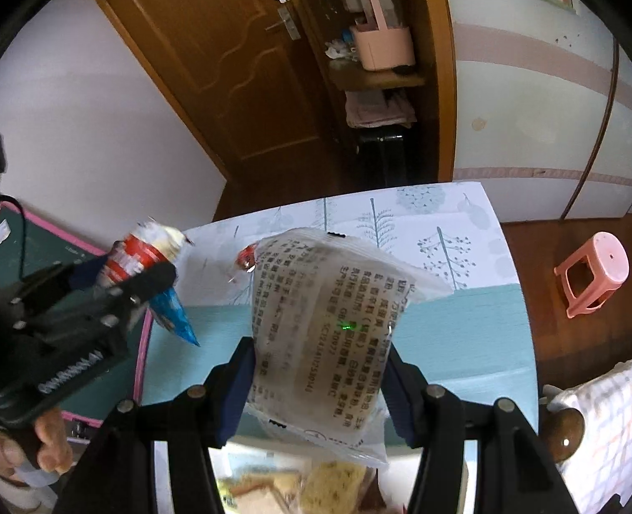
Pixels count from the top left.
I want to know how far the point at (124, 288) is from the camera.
Maybe 10.5 cm.

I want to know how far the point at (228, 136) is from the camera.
Maybe 138.1 cm.

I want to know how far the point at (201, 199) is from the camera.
Maybe 141.7 cm.

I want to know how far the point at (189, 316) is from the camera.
Maybe 42.1 cm.

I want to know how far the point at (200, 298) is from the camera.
Maybe 43.3 cm.

